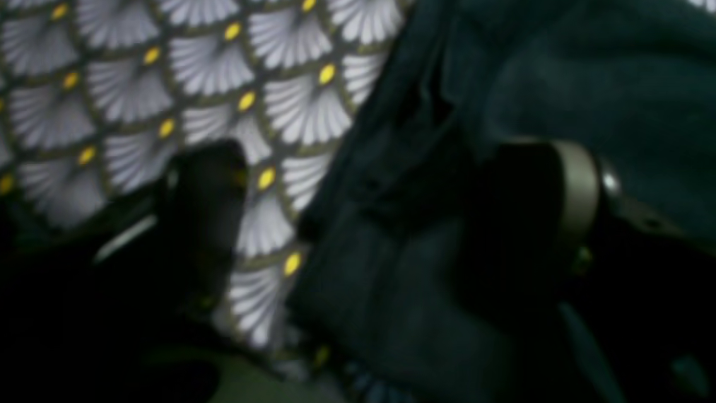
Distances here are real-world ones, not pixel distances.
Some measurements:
| the spot at x=497, y=107 / the spot at x=354, y=235 distance | 2.1 inches |
| the spot at x=285, y=118 depth (from camera) | 4.9 inches |
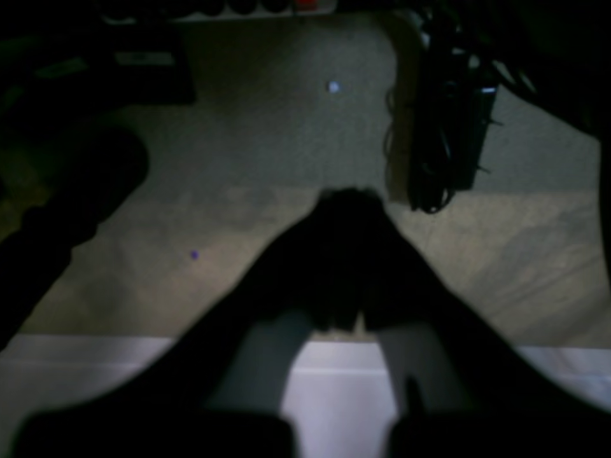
| the spot at x=319, y=374 / the spot at x=116, y=267 distance | 21.5 inches |
| the spot at x=319, y=374 depth (from camera) | 33.5 inches |
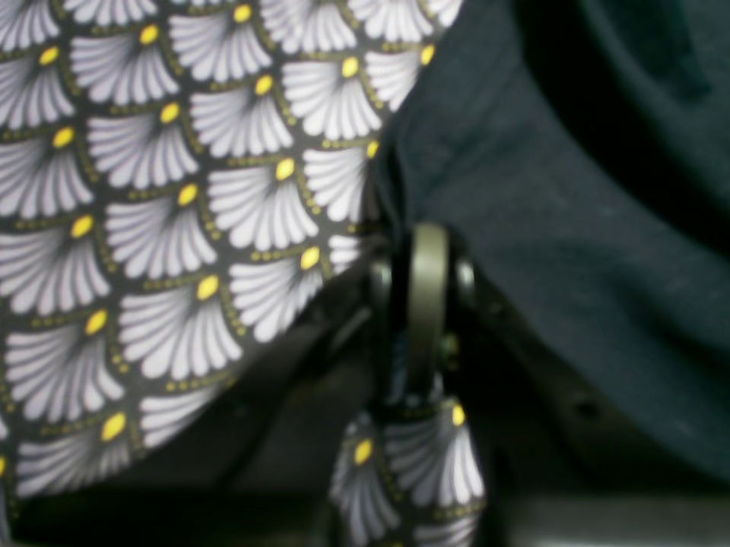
| the spot at x=17, y=417 / the spot at x=56, y=145 distance | 2.9 inches |
| the spot at x=101, y=80 depth (from camera) | 5.1 inches |
